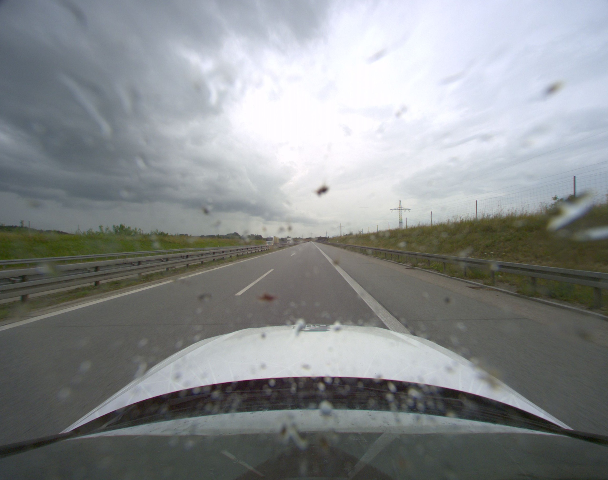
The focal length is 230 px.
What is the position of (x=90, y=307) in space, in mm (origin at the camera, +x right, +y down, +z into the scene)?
(-5399, 1687, 5644)

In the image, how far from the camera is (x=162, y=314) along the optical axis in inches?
195

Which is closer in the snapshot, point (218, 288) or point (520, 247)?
point (218, 288)

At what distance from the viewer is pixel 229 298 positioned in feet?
20.4

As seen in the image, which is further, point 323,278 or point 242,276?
point 242,276

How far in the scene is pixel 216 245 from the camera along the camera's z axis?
60712 mm

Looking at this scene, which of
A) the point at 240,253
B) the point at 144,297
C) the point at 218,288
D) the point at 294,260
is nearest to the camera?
the point at 144,297

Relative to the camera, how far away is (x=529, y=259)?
8.04 meters

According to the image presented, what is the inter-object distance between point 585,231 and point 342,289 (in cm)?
829

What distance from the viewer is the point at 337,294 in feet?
21.4

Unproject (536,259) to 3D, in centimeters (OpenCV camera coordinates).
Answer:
(786, 71, 785)

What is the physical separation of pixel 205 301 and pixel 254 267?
7981mm

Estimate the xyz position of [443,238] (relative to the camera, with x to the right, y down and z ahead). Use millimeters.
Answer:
(8777, -20, 14789)

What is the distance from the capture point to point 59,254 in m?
20.4

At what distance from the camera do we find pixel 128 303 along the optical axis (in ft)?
19.5

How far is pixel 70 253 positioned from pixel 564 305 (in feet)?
107

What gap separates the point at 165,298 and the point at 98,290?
123 inches

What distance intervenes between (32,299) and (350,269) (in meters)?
11.4

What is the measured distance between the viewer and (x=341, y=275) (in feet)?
32.5

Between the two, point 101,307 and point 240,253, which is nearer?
point 101,307

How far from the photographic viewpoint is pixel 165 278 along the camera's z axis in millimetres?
10518

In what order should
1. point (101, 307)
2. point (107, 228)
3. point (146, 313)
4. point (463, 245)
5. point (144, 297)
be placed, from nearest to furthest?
point (146, 313) < point (101, 307) < point (144, 297) < point (463, 245) < point (107, 228)

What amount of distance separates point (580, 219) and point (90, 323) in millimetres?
14555
